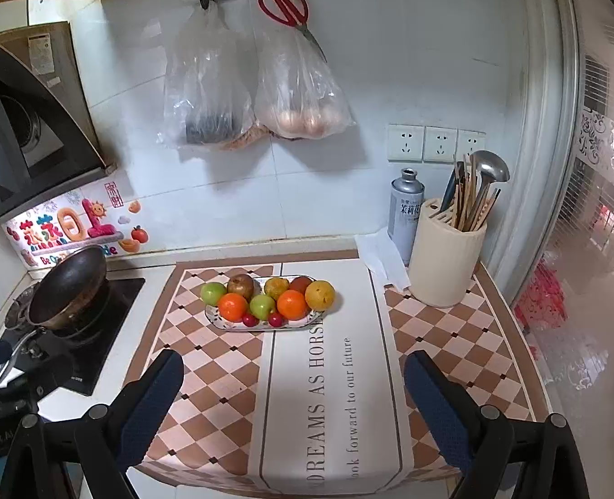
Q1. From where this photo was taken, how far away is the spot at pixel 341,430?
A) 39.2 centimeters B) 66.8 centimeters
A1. A

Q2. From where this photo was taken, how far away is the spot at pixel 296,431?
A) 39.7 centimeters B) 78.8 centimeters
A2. A

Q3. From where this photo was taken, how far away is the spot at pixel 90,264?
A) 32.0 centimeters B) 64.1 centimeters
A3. B

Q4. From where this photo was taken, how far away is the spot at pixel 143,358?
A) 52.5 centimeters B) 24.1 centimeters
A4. A

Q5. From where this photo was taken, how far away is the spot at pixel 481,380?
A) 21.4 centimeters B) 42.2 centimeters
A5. B

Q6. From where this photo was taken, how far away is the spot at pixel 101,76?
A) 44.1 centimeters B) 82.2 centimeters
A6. A

